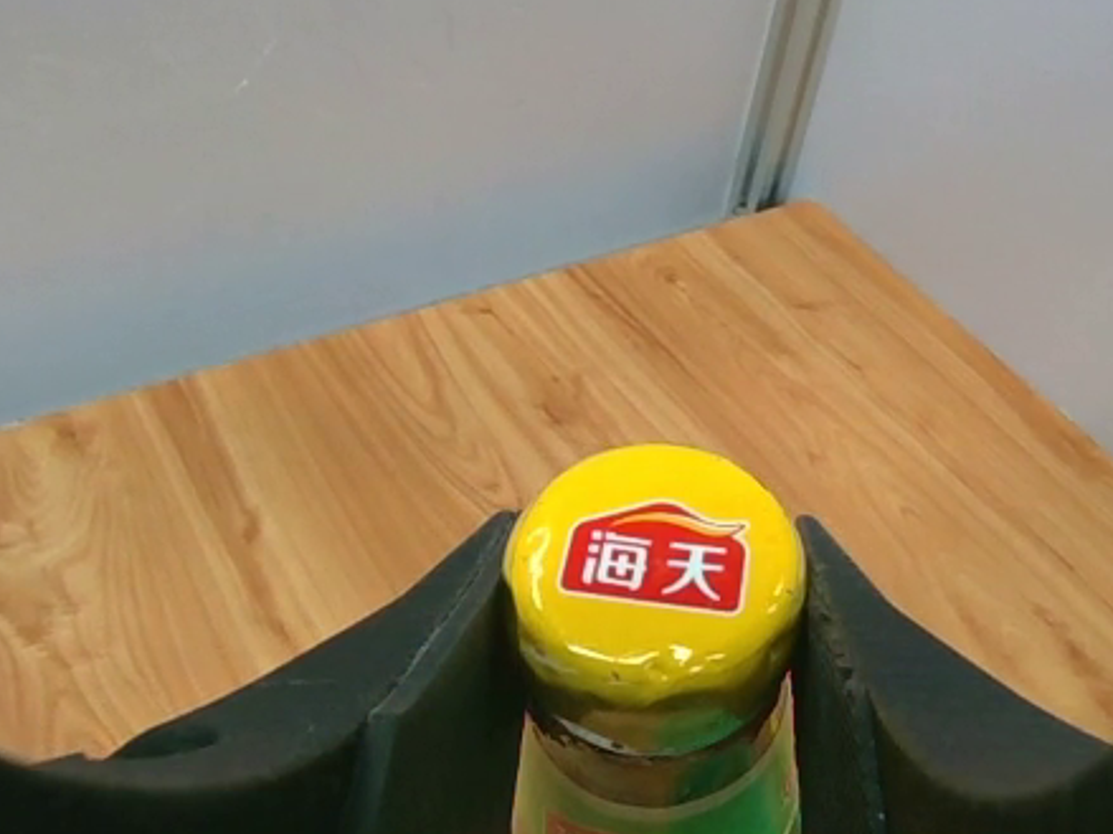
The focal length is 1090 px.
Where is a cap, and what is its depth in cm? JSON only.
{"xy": [652, 546], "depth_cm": 11.7}
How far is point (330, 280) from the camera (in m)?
0.640
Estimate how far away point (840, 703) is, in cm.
8.3
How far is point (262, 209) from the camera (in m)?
0.583
